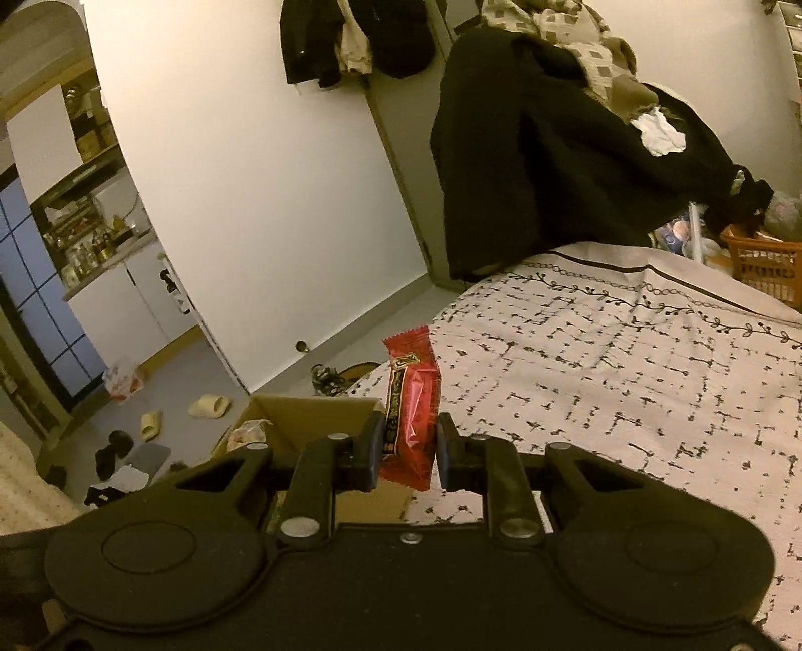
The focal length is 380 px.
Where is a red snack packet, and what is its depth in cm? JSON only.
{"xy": [413, 392], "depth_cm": 13.7}
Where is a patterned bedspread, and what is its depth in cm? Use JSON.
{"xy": [644, 358], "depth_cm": 31.4}
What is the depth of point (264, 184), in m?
1.168
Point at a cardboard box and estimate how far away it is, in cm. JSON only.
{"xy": [302, 421], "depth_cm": 33.4}
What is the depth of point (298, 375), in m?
1.394
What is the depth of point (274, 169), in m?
1.172
